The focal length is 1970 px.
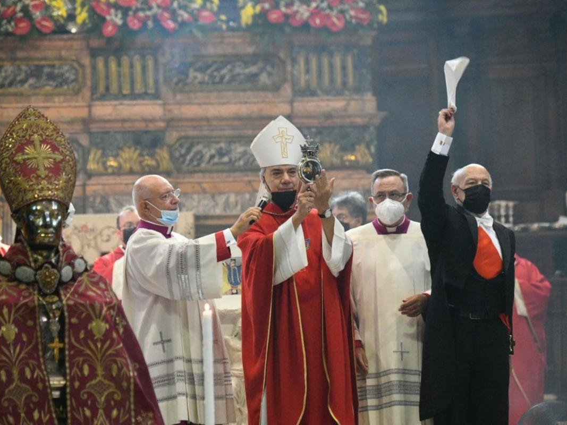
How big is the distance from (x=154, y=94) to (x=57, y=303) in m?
12.3

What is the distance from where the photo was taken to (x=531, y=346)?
16.3m

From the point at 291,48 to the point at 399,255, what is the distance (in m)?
7.54

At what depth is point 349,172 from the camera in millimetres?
18743

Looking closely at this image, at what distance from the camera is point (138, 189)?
1095 centimetres

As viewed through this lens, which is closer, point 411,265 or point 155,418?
point 155,418

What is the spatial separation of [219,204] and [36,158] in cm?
1198

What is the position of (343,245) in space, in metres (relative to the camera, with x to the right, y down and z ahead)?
(0.31, 0.17, 10.20)

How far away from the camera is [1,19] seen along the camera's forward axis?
18539 millimetres

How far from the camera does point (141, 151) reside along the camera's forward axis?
61.7 feet

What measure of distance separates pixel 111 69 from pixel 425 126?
12.8 feet

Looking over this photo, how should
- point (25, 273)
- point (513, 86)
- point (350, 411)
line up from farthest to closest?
point (513, 86)
point (350, 411)
point (25, 273)

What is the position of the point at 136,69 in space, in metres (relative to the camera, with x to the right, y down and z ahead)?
(-1.41, -1.37, 18.88)

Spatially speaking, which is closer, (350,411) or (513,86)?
(350,411)

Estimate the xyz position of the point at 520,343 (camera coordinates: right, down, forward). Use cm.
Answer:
(195, 108, 1623)

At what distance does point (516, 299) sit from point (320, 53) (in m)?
4.08

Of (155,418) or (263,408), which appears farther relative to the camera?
(263,408)

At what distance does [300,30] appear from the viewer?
62.2 ft

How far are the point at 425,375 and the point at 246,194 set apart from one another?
8324mm

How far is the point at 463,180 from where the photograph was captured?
11085 millimetres

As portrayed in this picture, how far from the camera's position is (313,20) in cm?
1873

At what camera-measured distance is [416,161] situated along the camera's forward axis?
69.1 feet

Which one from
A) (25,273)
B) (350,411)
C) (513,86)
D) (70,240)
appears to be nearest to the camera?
(25,273)
